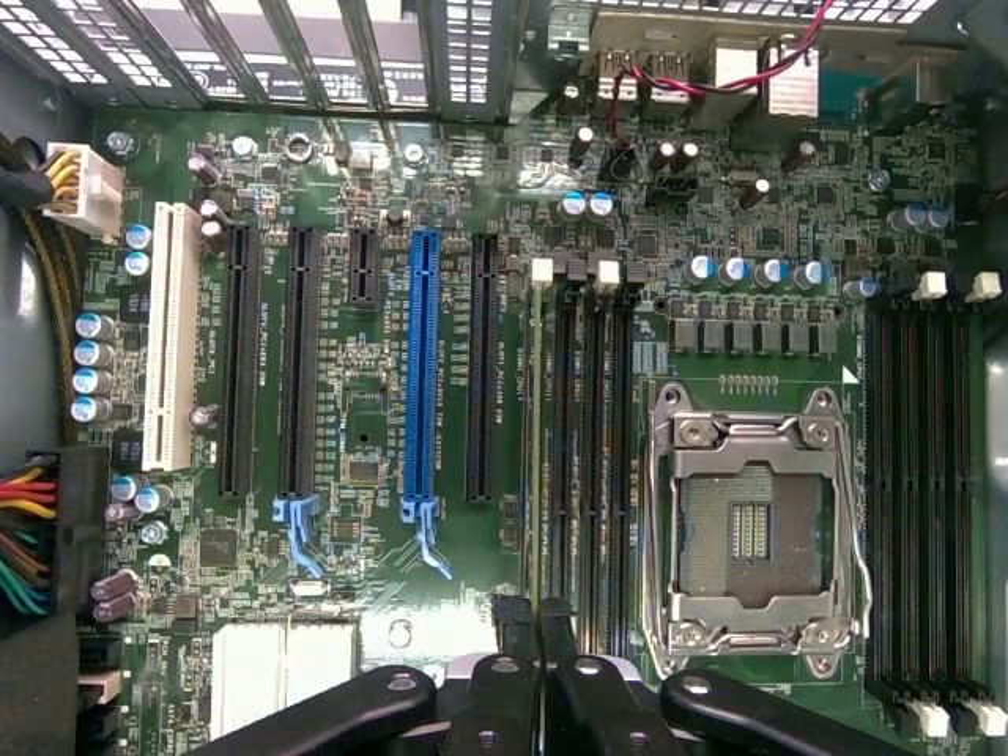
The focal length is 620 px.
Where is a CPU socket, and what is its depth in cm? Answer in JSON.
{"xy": [750, 550], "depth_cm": 21.7}
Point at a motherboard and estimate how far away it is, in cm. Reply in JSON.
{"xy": [435, 370], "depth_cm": 21.4}
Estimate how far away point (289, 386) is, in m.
0.21
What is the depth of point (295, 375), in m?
0.21
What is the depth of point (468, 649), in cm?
21.2
